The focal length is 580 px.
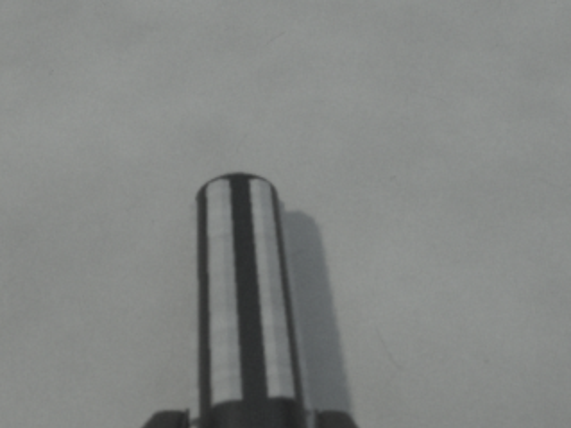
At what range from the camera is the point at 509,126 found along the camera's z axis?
0.170m

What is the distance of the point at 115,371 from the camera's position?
0.129 m

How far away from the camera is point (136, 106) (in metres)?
0.179

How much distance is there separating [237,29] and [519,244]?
0.119m

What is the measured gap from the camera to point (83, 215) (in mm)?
154

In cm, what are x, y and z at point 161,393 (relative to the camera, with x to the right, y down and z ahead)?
(-2.6, 3.7, 12.6)

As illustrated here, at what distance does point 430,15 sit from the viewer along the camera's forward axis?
20.5 centimetres

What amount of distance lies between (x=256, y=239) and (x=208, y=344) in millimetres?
24

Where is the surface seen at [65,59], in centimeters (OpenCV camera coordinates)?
(-7.5, -5.2, 19.4)

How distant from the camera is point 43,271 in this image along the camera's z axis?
0.474 feet

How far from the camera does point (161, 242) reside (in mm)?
149

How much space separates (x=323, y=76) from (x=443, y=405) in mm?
107

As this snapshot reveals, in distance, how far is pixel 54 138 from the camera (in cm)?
17.2
